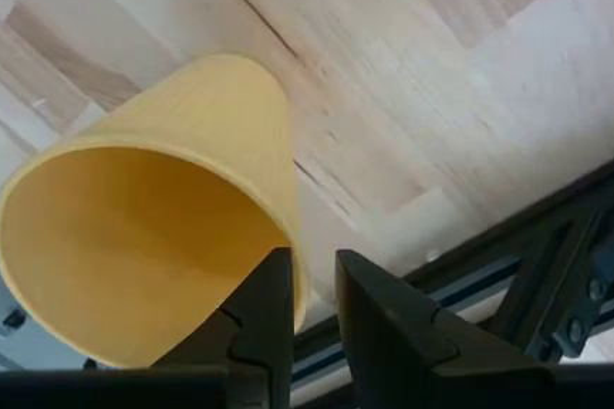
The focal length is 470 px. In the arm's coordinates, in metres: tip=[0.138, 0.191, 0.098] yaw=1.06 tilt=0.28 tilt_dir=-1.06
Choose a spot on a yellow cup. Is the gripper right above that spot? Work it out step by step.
Yellow cup: pixel (145, 212)
Spot straight below the gripper: (343, 92)
Gap right in the image ≈ -0.067 m
Gap up in the image ≈ -0.026 m
Image right, in the arm's axes = (cos(yaw), sin(yaw)) = (cos(1.06), sin(1.06)) = (0.489, 0.872)
Image up, in the arm's axes = (-sin(yaw), cos(yaw)) = (-0.872, 0.489)
Move = gap right · image right + gap up · image up = -0.067 · (0.489, 0.872) + (-0.026) · (-0.872, 0.489) = (-0.010, -0.071) m
Target = tip + move = (0.138, 0.191) + (-0.010, -0.071) = (0.128, 0.120) m
Distance to move = √((-0.010)² + (-0.071)²) = 0.072 m
Lined up (within 0.02 m)? 0.072 ≥ 0.02, so no
